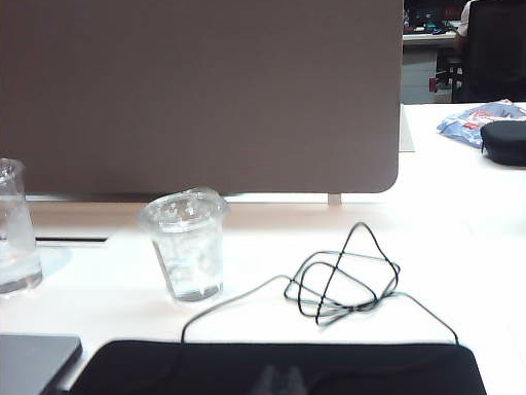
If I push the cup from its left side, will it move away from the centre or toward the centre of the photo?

toward the centre

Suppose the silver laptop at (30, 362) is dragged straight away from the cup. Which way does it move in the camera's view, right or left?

left

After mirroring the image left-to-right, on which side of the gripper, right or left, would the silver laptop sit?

right

